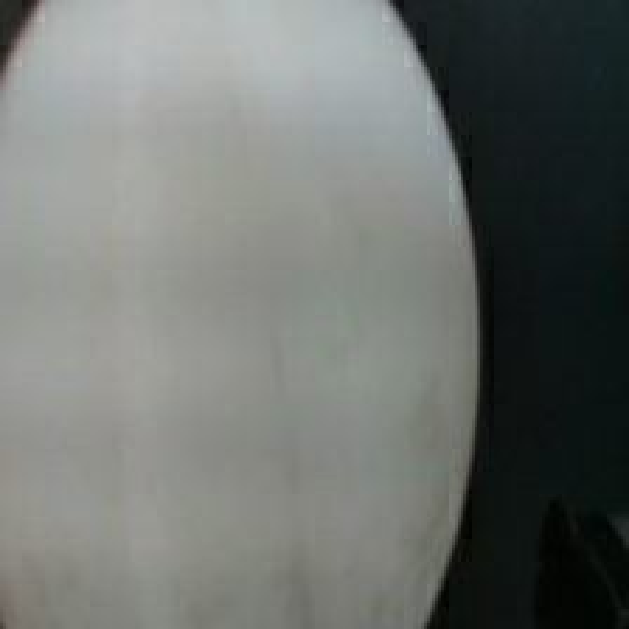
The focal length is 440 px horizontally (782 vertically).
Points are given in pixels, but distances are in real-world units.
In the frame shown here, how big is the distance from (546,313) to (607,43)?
0.034 meters

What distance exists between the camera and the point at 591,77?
0.303ft

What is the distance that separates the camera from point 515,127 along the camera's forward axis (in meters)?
0.092

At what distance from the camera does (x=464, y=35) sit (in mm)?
88

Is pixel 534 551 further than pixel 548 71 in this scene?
Yes

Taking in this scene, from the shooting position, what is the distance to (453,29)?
0.287ft

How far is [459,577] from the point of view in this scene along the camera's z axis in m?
0.110

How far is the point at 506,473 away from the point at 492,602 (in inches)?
0.81

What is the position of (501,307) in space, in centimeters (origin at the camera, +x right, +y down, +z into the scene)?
(4.1, 0.0, 9.9)

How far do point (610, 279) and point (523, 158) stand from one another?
0.092ft

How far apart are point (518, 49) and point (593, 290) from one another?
0.121ft

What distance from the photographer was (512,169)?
94 mm

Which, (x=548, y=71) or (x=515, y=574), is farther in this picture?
(x=515, y=574)

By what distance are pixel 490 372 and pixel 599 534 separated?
30 mm

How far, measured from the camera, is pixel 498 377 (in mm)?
102

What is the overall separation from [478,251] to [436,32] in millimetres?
28

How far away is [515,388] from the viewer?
103 millimetres

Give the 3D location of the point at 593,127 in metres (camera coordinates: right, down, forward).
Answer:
(0.058, -0.022, 0.094)

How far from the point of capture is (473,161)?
92 mm

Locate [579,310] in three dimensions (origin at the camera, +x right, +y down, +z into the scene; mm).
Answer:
(59, 0, 102)
